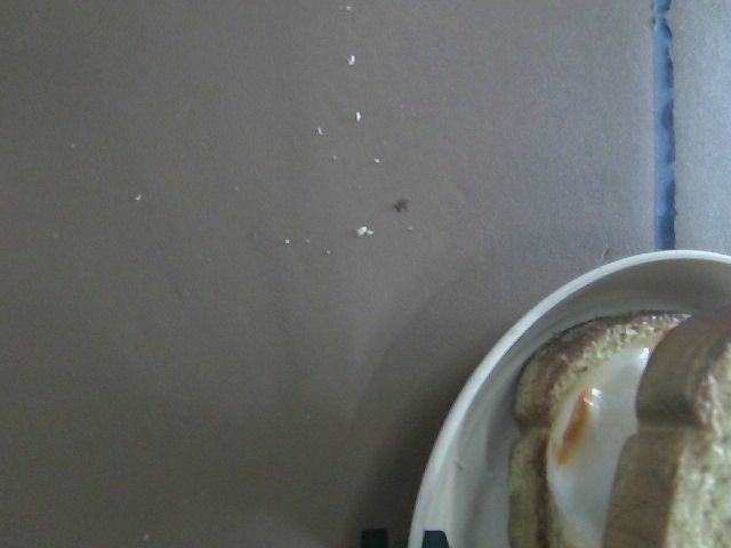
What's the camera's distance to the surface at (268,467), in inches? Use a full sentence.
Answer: The surface at (268,467) sits 6.3 in from the camera.
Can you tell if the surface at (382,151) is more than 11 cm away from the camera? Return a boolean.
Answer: True
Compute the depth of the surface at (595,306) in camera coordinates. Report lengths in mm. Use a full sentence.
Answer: The surface at (595,306) appears at a camera distance of 180 mm.
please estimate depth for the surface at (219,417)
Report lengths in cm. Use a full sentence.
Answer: Seen from the camera, the surface at (219,417) lies at a depth of 15.6 cm.
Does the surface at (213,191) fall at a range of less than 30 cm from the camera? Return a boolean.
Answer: True
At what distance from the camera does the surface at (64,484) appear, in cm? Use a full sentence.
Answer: Measured from the camera, the surface at (64,484) is 14.4 cm away.
